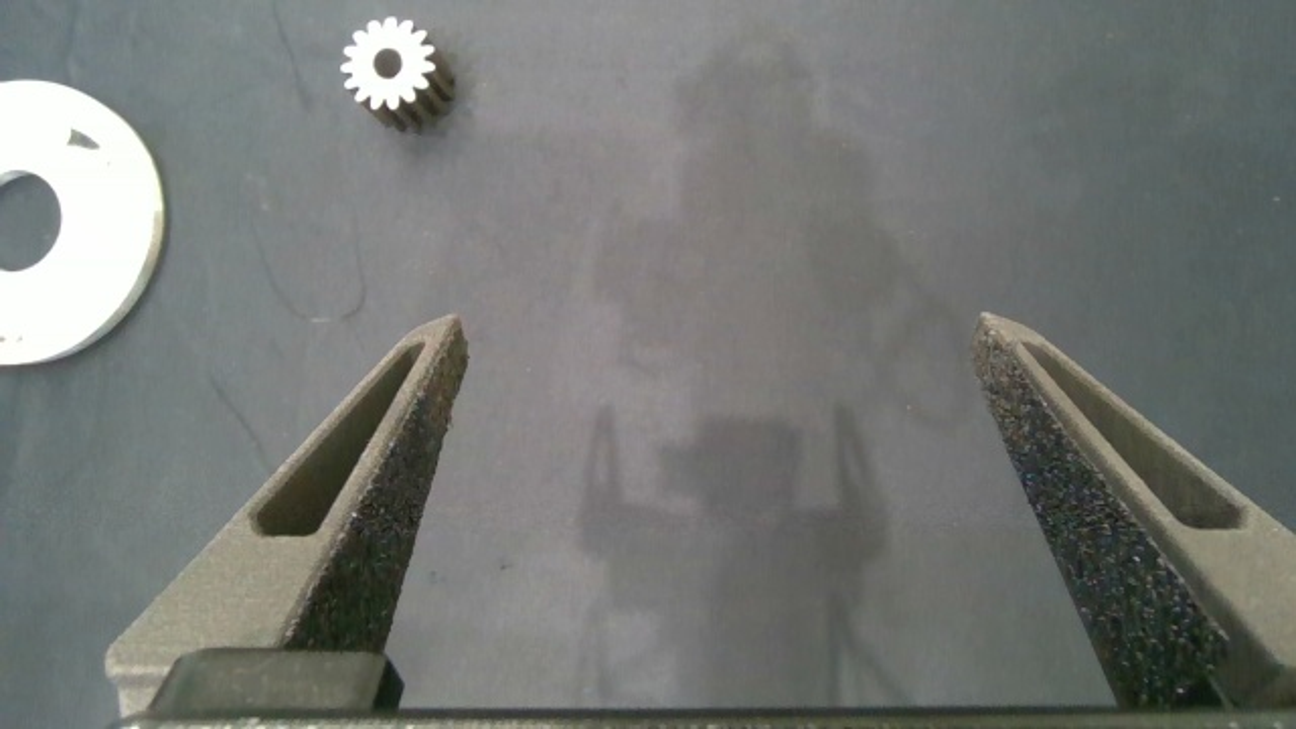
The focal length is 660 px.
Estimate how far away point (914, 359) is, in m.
0.283
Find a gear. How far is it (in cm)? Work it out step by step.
Location: (397, 69)
Opposite edges: (361, 102), (431, 47)
Apparent size = √((431 − 361)² + (102 − 47)²) = 89 px
True size ≈ 3.9 cm
Distance = focal length × true size ÷ apparent size = 660 × 3.9 ÷ 89 = 28.9 cm
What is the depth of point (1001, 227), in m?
0.284
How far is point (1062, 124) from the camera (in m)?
0.286
